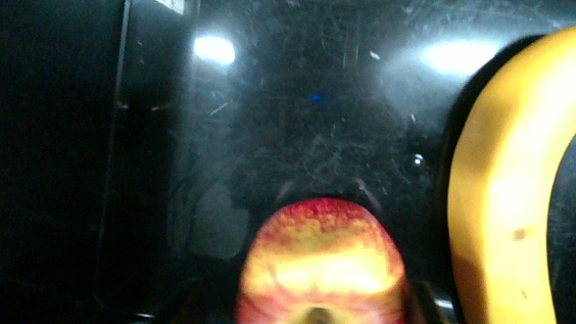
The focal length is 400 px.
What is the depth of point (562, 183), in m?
0.196
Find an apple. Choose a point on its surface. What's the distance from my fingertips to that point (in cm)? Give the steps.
Where the fingertips would meet: at (305, 307), depth ≈ 16.4 cm
Apple: at (321, 304), depth ≈ 13.2 cm
Forward = object depth - fingertip depth = 13.2 - 16.4 = -3.2 cm
Right of the fingertips ≈ 0.7 cm
Down from the fingertips ≈ -1.3 cm
Total distance = sqrt(forward^2 + right^2 + down^2) = sqrt((-3.2)^2 + 0.7^2 + (-1.3)^2) = 3.5 cm
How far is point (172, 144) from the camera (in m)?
0.194
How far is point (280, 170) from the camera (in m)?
0.196
